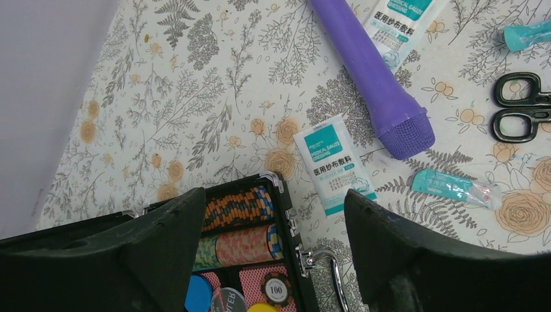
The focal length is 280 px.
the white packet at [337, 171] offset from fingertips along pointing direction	11 centimetres
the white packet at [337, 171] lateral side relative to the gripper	right
